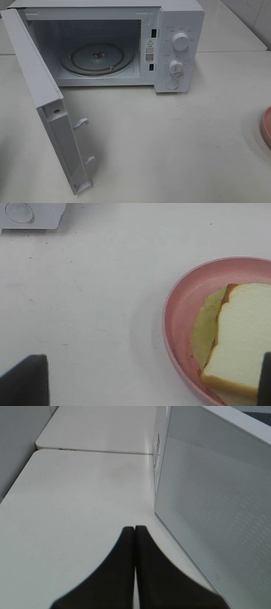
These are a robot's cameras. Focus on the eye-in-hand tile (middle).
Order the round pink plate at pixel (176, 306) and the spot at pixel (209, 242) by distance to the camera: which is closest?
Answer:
The round pink plate at pixel (176, 306)
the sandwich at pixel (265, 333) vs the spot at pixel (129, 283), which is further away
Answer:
The spot at pixel (129, 283)
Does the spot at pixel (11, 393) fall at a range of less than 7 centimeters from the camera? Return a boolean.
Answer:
False
